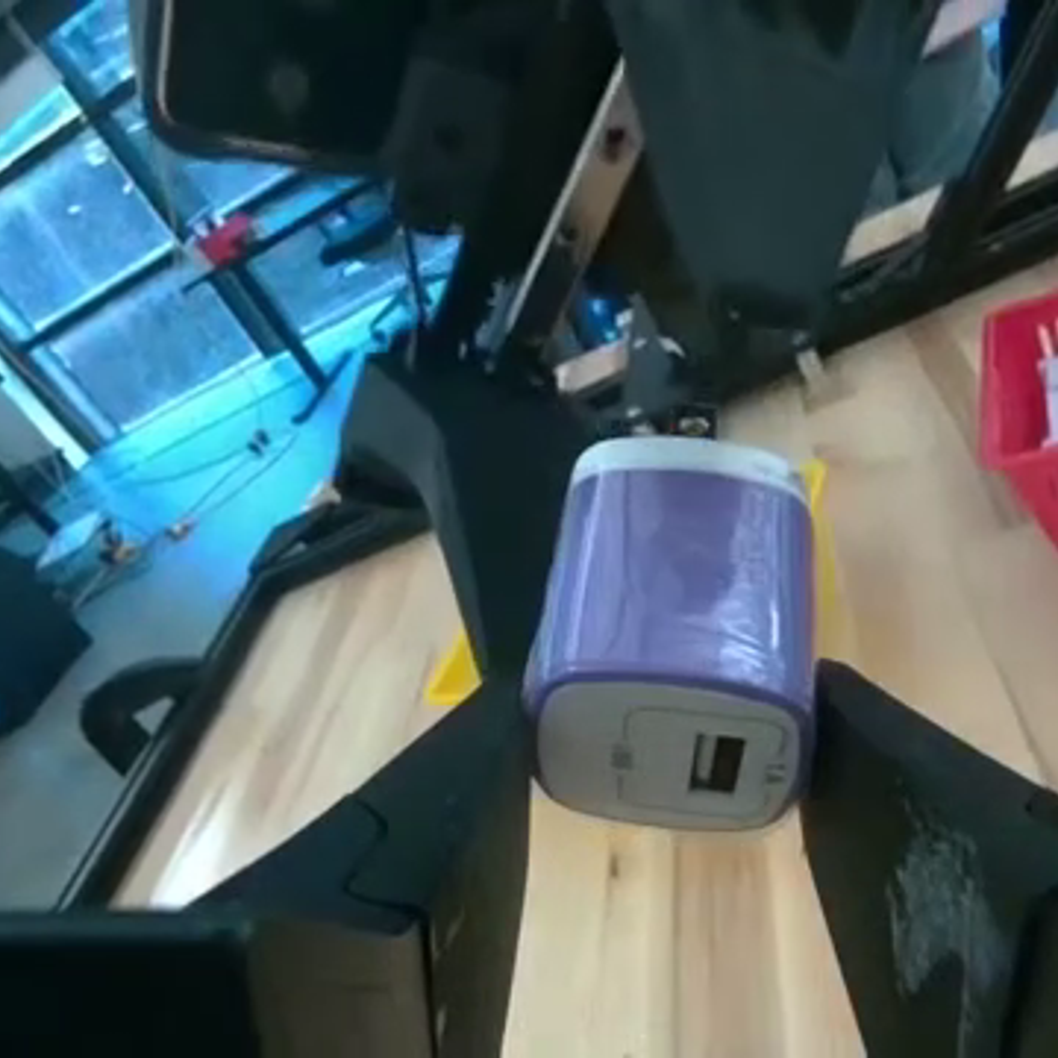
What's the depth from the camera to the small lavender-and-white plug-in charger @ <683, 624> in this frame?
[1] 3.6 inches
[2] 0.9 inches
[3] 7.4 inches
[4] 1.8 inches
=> [1]
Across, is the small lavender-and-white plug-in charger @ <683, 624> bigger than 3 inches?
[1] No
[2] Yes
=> [1]
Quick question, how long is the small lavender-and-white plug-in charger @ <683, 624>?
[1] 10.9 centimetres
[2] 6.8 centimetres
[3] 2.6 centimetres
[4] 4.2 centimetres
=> [4]
